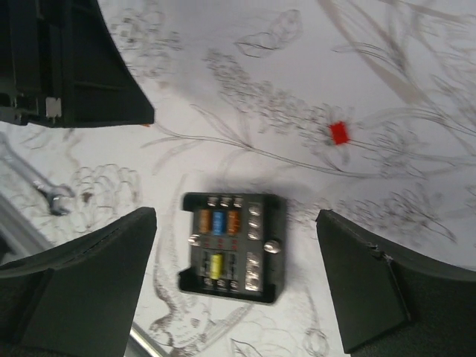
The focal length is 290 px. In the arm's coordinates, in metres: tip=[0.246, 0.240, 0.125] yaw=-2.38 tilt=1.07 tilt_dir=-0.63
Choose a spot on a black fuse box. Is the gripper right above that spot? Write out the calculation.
Black fuse box: at (236, 241)
Spot straight below the gripper: (271, 220)
Error right in the picture: about -0.029 m
Error up in the picture: about -0.018 m
Picture right, in the arm's axes = (cos(yaw), sin(yaw)) = (cos(-2.38), sin(-2.38)) = (-0.724, -0.690)
Picture up, in the arm's axes = (-sin(yaw), cos(yaw)) = (0.690, -0.724)
Move = error right * picture right + error up * picture up = -0.029 * (-0.724, -0.690) + (-0.018) * (0.690, -0.724) = (0.009, 0.033) m
Goal = tip + move = (0.246, 0.240) + (0.009, 0.033) = (0.255, 0.273) m
Distance to move = sqrt(0.009^2 + 0.033^2) = 0.034 m
Lined up (within 0.02 m)? 0.034 >= 0.02, so no
